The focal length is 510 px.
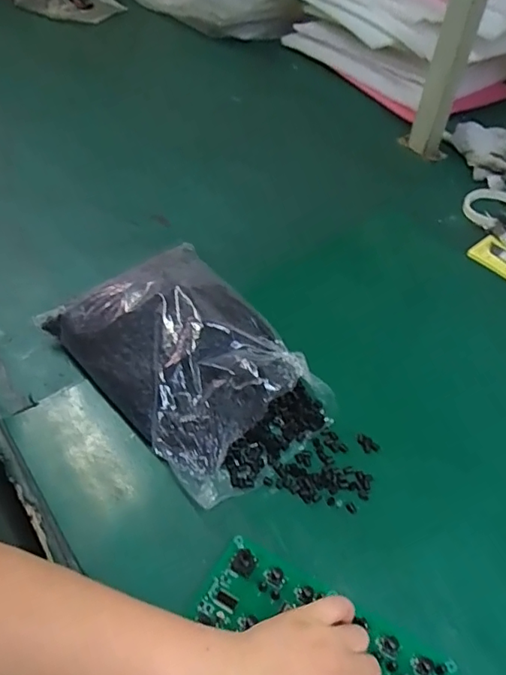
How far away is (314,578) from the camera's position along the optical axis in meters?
0.429

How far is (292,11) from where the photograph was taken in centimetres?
118.1

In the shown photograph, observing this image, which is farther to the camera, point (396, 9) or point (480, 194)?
point (396, 9)

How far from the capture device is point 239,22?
120.1 centimetres

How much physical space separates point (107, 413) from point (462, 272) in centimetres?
50.6

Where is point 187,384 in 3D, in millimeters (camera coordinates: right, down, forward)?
(-63, 46, 487)

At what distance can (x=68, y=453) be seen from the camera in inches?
20.20

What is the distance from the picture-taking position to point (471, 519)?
46.9cm

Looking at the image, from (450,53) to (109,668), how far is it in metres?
0.915

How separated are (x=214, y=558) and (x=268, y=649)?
0.122 metres

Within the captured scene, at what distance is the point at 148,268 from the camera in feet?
1.954

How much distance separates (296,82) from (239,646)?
1.109 metres

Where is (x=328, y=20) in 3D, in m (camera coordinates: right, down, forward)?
(0.167, -0.698, 1.140)

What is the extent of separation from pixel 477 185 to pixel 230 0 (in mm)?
690

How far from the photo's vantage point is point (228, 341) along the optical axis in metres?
0.511

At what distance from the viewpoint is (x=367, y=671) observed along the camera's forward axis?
333mm

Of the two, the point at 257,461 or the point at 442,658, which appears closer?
the point at 442,658

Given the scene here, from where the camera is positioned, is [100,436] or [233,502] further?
[100,436]

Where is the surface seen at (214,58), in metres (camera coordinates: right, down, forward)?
(-0.104, -0.750, 1.390)

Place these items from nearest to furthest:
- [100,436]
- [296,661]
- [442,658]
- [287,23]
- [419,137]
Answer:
[296,661]
[442,658]
[100,436]
[419,137]
[287,23]

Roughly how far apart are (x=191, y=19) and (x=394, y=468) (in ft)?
3.989

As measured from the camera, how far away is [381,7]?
39.01 inches

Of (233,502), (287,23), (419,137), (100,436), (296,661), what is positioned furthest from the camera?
(287,23)
